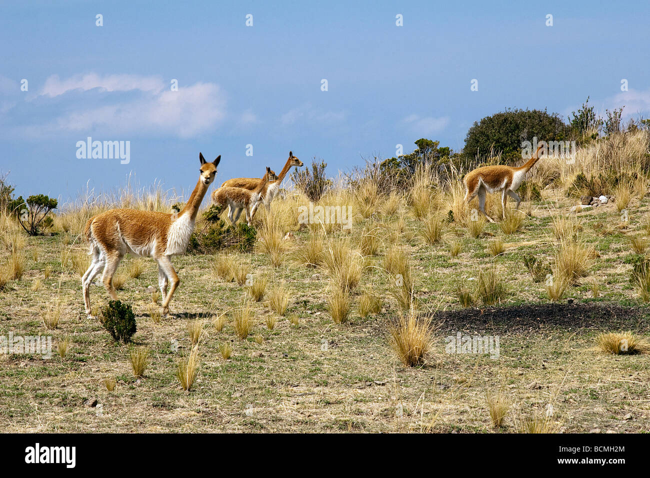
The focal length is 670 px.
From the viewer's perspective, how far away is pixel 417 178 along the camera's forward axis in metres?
20.2

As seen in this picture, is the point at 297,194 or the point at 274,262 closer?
the point at 274,262

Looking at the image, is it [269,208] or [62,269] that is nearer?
[62,269]

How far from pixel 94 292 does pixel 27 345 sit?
2.74 m

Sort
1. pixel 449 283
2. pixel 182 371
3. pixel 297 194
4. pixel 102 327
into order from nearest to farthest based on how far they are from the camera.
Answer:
1. pixel 182 371
2. pixel 102 327
3. pixel 449 283
4. pixel 297 194

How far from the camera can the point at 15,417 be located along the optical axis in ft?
17.9

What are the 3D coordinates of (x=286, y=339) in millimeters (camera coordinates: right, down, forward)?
(-444, 1164, 7754)

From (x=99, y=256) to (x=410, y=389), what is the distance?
4.59m

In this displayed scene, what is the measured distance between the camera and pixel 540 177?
65.7ft

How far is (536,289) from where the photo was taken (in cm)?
938

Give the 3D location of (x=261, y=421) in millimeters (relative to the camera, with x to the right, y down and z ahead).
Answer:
(-494, 1416, 5176)

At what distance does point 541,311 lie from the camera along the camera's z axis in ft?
26.8

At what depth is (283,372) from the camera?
21.4 feet

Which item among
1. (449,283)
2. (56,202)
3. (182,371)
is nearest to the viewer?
(182,371)

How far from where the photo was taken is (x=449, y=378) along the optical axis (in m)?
6.19

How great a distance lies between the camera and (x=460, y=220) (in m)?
14.8

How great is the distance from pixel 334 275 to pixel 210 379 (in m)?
4.25

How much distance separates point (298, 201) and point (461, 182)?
460 centimetres

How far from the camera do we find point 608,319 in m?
7.82

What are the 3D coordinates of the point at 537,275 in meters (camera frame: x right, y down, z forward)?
(3.11, 0.53, 9.75)

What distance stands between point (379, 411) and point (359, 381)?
83 cm

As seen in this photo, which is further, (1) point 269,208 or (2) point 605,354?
(1) point 269,208

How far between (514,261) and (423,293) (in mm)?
2272
